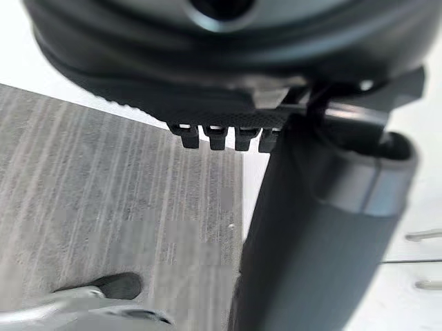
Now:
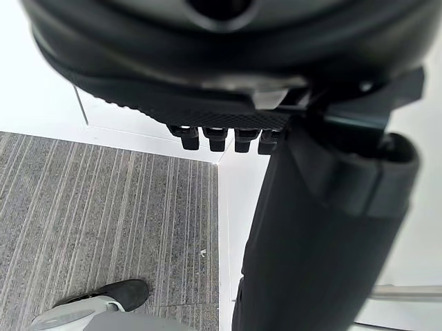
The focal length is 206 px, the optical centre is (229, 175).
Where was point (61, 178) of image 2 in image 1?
[115, 150]
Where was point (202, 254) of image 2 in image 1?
[230, 227]
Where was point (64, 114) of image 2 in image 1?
hidden
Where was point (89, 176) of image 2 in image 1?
[139, 151]
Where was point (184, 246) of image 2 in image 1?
[217, 219]
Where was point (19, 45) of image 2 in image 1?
hidden
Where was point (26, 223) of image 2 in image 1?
[87, 188]
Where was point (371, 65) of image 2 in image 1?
on the gripper
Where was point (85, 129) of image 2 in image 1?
hidden
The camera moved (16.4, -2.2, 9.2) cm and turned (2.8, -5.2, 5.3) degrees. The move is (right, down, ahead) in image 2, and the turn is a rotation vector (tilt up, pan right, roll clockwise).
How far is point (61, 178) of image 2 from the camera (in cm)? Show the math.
Same point in image 1: (115, 150)
Lens distortion: small
With the camera's turn undone = (115, 150) rotated by (-2.8, 5.2, -5.3) degrees = (137, 170)
Parallax in x = 137 - 61 = 76 px
Pixels from centre = 137 - 229 = -92 px
Depth = (focal length · move right - pixels from centre · move ahead) / parallax = (206 · 16.4 - (-92) · 9.2) / 76 = (3378.4 - (-846.4)) / 76 = 4224.8 / 76 = 55.6 cm
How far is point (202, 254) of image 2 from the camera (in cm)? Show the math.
Same point in image 1: (230, 227)
Lens distortion: small
With the camera's turn undone = (230, 227) rotated by (-2.8, 5.2, -5.3) degrees = (254, 237)
Parallax in x = 254 - 202 = 52 px
Pixels from centre = 254 - 229 = 25 px
Depth = (focal length · move right - pixels from centre · move ahead) / parallax = (206 · 16.4 - 25 · 9.2) / 52 = (3378.4 - 230) / 52 = 3148.4 / 52 = 60.5 cm
